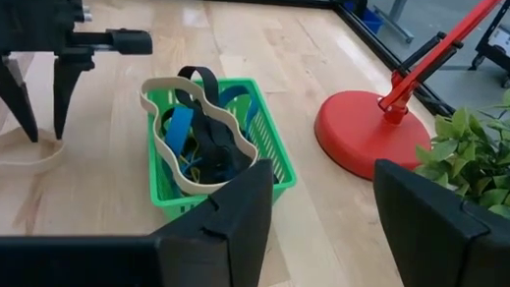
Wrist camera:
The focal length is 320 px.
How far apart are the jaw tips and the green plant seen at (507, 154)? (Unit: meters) Approx. 0.191 m.
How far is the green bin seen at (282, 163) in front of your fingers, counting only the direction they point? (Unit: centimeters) Approx. 15.3 cm.
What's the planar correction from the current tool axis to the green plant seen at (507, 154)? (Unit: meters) 0.148 m to the right / 0.052 m down.
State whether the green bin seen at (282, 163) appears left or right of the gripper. Left.
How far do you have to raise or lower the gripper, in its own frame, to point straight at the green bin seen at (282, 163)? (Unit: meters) 0.083 m down.
